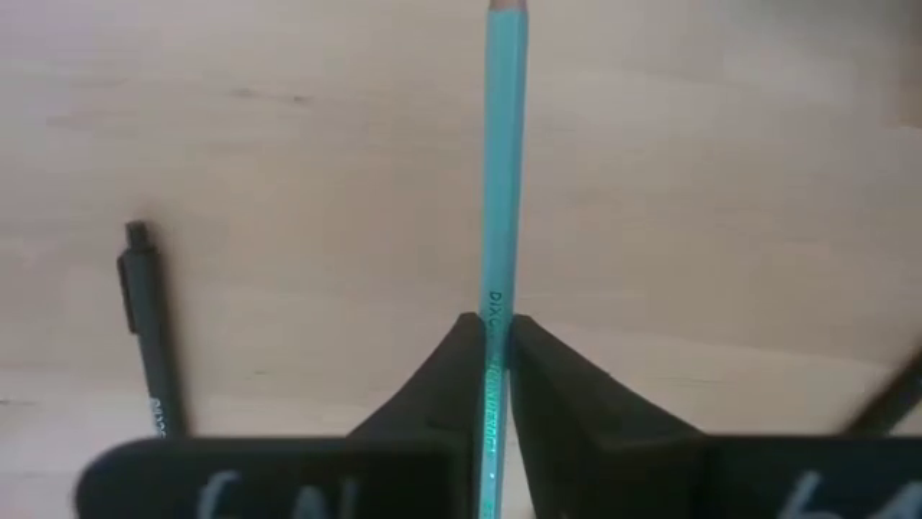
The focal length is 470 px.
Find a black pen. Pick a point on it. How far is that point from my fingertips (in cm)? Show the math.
Where the fingertips would meet: at (505, 336), depth ≈ 10.9 cm
Black pen: at (139, 260), depth ≈ 16.0 cm
Ahead = object depth - fingertip depth = 16.0 - 10.9 = 5.1 cm
Right of the fingertips ≈ -12.1 cm
Down from the fingertips ≈ -1.7 cm
Straight-line distance = √(ahead² + right² + down²) = √(5.1² + (-12.1)² + (-1.7)²) = 13.2 cm
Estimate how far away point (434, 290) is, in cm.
17.7
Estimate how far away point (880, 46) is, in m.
0.154
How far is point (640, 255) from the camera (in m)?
0.177
